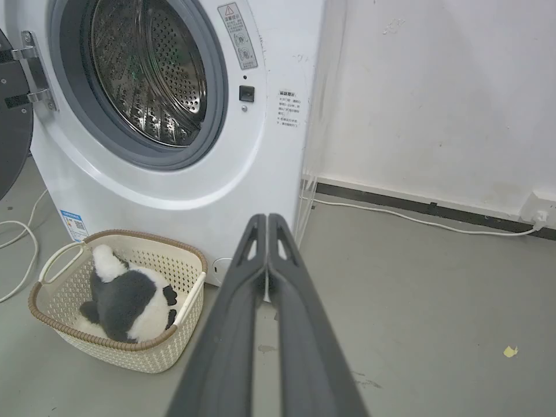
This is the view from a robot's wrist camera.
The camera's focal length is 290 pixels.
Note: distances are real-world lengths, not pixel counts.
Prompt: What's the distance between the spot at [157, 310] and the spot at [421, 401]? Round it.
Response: 0.53 metres

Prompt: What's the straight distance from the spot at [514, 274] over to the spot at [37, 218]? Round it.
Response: 1.46 metres

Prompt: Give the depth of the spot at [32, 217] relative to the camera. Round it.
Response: 0.87 metres

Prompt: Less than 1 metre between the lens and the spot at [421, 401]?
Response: Yes

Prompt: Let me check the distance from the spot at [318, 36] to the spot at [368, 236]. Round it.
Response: 0.69 metres

